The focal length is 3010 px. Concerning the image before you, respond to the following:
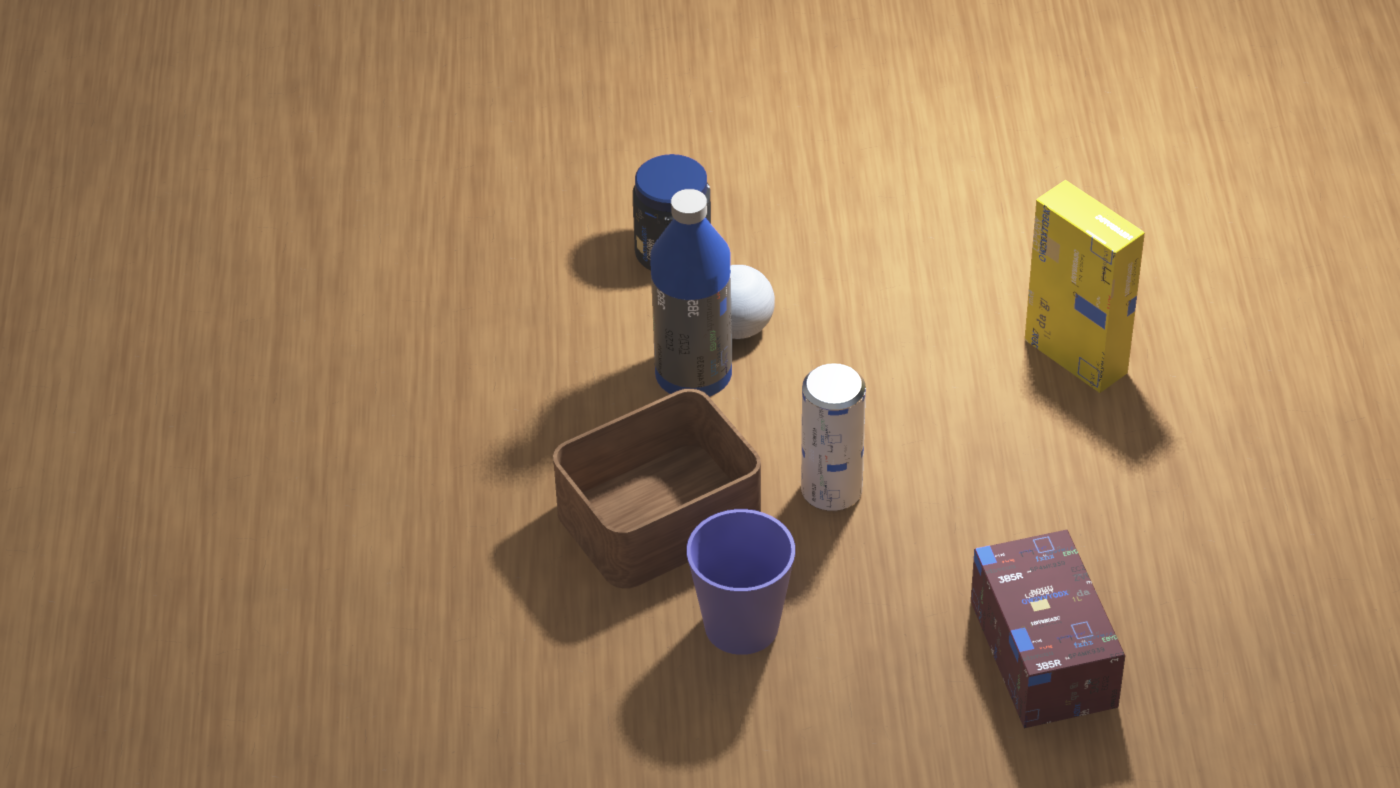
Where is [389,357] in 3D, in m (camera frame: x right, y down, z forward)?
(-0.281, -0.033, 2.724)

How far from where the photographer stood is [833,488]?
8.395 feet

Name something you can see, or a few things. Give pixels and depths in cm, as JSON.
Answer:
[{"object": "bin", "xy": [652, 484], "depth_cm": 260.6}, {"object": "can", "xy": [832, 437], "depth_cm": 251.3}]

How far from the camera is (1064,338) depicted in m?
2.675

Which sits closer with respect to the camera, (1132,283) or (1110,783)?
(1110,783)

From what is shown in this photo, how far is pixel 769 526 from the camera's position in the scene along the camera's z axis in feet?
8.060

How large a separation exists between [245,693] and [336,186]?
2.025 feet

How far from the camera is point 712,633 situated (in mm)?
2470

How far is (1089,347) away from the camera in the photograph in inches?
104.44

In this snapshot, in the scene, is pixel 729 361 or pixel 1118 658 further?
pixel 729 361

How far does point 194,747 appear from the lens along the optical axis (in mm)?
2420

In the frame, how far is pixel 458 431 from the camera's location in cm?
265.8

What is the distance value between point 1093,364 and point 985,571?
299 mm

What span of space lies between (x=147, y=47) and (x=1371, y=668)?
1375 millimetres

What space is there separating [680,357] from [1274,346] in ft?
1.771

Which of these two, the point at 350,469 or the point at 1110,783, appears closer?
the point at 1110,783

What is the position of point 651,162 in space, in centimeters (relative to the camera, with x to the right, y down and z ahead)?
(-4.4, -21.2, 275.8)

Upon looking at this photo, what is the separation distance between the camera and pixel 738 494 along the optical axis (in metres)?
2.526
